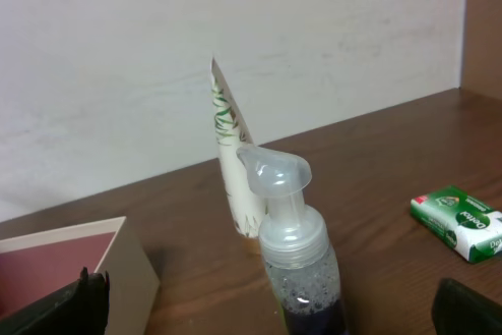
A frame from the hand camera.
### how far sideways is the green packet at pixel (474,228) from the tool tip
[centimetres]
Maybe 18.5cm right.

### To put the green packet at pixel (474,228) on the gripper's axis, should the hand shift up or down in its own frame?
Shift down.

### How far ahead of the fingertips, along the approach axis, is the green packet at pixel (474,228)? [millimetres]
182mm from the fingertips.

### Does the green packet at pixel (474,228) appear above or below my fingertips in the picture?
The green packet at pixel (474,228) appears above the fingertips in the picture.

